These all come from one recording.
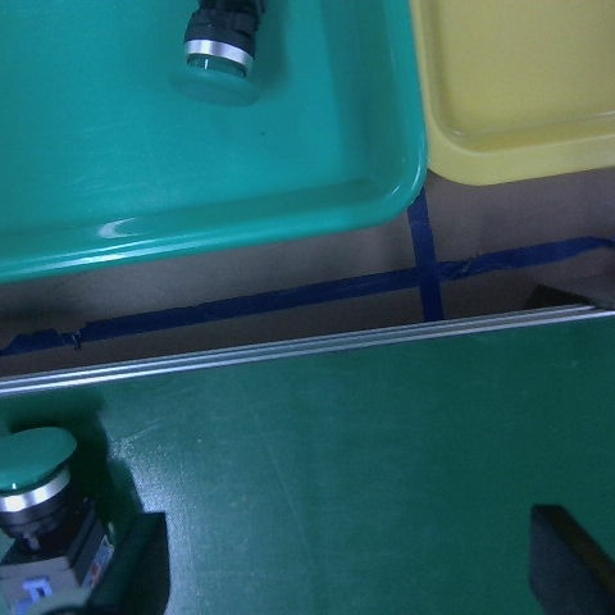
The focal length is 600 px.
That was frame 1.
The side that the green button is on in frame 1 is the left.
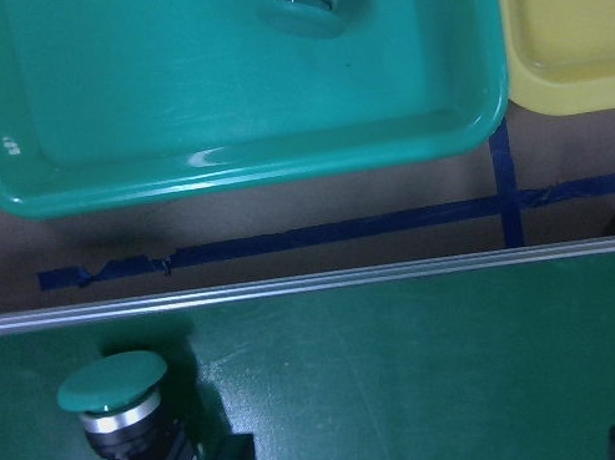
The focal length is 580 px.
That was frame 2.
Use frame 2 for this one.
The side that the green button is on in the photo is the left.
